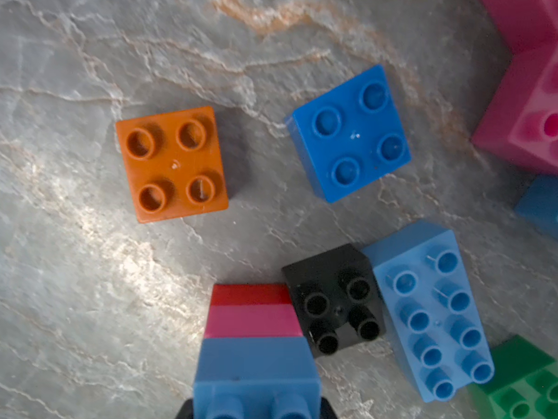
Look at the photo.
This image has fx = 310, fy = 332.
How far from the orange square at (170,146) is the dark blue square lego brick at (346,129) (cm)? Use a full sentence. Going straight from the dark blue square lego brick at (346,129) to the orange square at (170,146) covers 5.8 cm.
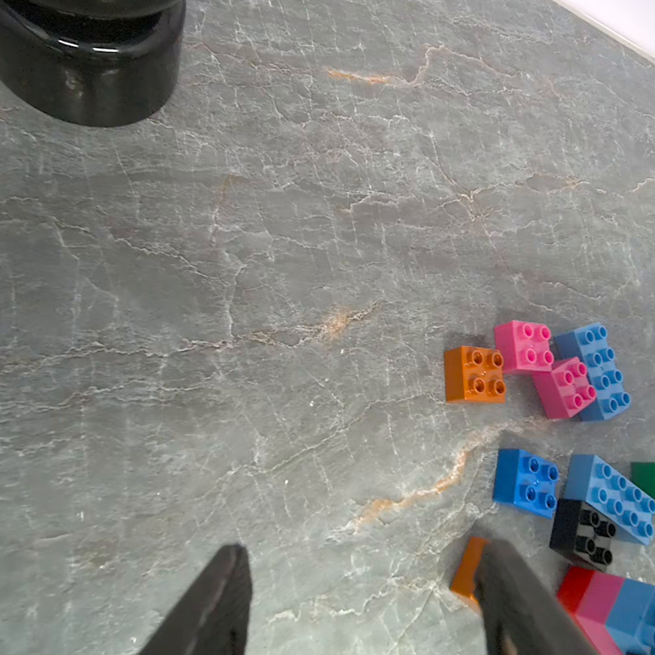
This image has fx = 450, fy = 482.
How far from the orange brick at (474,366) is the pink brick at (523,339) (cm)? Use a full sentence. Going straight from the pink brick at (523,339) to the orange brick at (474,366) covers 4.8 cm.
